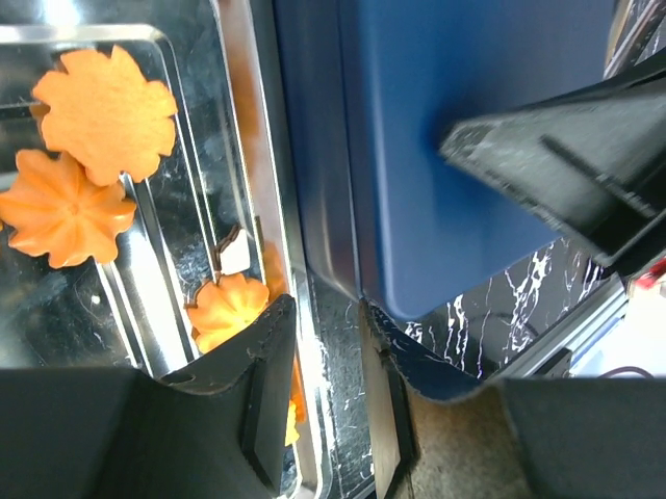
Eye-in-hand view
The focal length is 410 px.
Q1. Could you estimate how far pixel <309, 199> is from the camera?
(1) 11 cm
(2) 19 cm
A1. 2

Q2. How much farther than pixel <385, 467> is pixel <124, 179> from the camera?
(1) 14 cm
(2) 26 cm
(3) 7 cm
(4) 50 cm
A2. 3

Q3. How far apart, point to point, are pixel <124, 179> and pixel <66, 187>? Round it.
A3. 2 cm

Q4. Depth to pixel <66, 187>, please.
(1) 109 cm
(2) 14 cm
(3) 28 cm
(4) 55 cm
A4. 2

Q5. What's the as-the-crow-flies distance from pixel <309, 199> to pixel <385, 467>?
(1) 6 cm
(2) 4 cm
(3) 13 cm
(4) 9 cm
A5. 3

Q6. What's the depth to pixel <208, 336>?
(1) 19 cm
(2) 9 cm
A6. 1

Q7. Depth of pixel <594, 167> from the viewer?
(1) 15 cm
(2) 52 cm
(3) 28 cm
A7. 1

